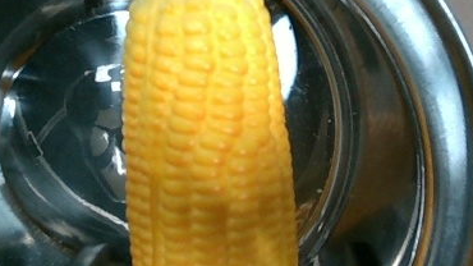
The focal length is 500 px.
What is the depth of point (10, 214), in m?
0.233
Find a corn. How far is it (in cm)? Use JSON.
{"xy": [209, 151], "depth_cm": 13.8}
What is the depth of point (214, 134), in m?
0.138
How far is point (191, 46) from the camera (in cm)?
13.5
